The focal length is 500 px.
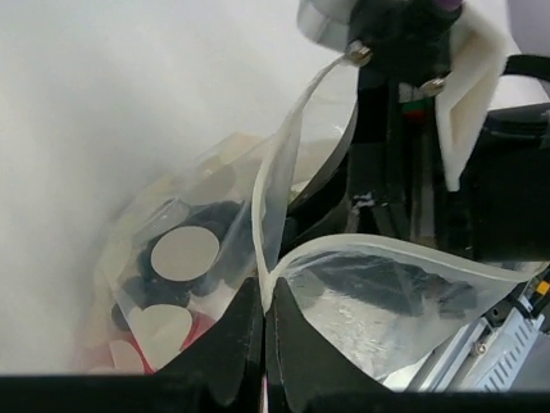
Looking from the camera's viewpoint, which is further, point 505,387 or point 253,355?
point 505,387

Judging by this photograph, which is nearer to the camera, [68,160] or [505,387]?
[68,160]

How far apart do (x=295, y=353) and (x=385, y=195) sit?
0.076m

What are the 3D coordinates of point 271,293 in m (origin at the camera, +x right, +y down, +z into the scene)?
(-0.001, 0.022, 0.129)

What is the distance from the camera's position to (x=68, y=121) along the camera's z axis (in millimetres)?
319

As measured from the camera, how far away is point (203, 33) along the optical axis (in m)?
0.398

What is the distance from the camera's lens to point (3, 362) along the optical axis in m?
0.259

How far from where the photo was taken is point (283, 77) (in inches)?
16.96

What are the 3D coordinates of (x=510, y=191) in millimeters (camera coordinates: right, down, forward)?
(76, -5, 163)

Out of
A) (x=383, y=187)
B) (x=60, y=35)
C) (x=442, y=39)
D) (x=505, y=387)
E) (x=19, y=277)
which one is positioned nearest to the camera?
(x=442, y=39)

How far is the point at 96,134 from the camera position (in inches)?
12.84

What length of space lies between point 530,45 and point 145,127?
0.606m

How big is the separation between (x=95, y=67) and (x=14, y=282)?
15.4cm

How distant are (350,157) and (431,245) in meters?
0.038

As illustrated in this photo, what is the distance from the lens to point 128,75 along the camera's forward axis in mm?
352

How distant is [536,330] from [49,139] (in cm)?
49.3

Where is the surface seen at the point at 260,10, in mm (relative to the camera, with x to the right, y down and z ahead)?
(-13, -169, 440)

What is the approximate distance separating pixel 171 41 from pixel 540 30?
0.559 meters

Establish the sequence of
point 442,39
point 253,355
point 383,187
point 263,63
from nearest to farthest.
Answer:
point 253,355
point 442,39
point 383,187
point 263,63

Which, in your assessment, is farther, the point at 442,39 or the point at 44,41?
the point at 44,41

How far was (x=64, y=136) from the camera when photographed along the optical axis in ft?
1.030

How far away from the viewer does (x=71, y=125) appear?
318 millimetres

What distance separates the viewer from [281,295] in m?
0.127
